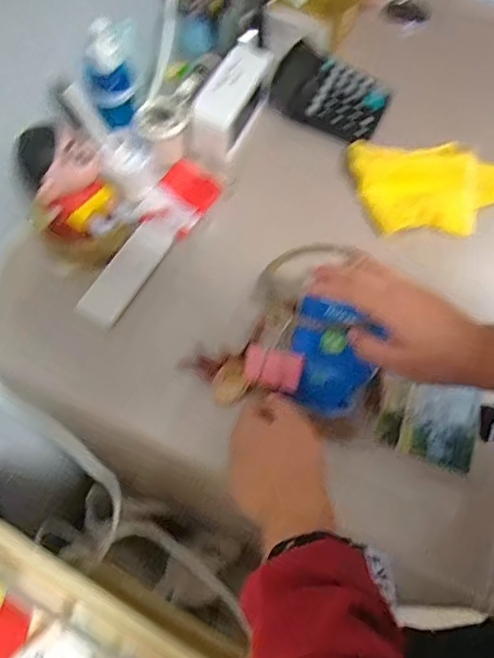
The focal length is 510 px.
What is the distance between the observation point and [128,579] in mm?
691

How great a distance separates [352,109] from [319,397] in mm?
389

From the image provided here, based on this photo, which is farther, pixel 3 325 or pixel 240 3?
pixel 240 3

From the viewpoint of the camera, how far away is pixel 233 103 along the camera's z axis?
0.574m

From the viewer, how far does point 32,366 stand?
1.669ft

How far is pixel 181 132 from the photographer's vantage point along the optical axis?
575mm

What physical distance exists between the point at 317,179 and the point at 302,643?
501mm

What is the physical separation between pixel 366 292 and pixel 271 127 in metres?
0.318

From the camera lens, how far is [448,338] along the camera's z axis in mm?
378

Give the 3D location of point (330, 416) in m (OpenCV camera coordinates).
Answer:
(0.075, 0.078, 0.458)

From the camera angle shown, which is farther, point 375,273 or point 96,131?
point 96,131

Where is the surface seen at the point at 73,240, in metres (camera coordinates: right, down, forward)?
(-0.176, -0.090, 0.519)

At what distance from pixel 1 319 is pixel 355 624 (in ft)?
1.396

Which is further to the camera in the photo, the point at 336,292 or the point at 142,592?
the point at 142,592

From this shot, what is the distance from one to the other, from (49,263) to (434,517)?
23.37 inches

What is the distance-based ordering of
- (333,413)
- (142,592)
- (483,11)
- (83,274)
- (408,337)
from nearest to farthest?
(408,337) → (333,413) → (83,274) → (142,592) → (483,11)

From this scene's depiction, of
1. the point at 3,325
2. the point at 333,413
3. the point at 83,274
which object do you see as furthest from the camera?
the point at 83,274

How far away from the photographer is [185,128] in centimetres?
57.4

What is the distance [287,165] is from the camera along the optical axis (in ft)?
2.013

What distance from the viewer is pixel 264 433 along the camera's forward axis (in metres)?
0.386

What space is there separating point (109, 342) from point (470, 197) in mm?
445

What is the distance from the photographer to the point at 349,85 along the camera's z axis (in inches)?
25.91

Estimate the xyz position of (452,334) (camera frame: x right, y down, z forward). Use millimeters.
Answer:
(154, 4, 382)
